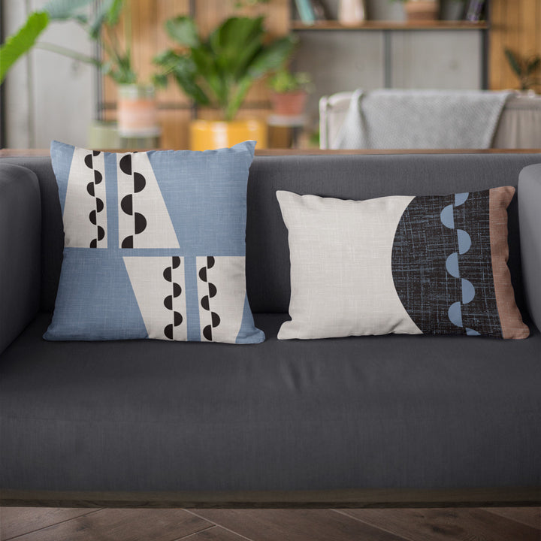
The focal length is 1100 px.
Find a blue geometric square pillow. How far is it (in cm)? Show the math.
Position in the image: (153, 245)
Opposite edges: (104, 152), (203, 341)
Apparent size = sqrt((203 - 104)**2 + (341 - 152)**2) = 213 px
True size ~ 41.8 cm
Distance = focal length * true size / apparent size = 1100 * 41.8 / 213 = 215.9 cm
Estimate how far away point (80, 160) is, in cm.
217.8
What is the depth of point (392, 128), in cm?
270.2
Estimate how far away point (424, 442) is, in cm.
190.1
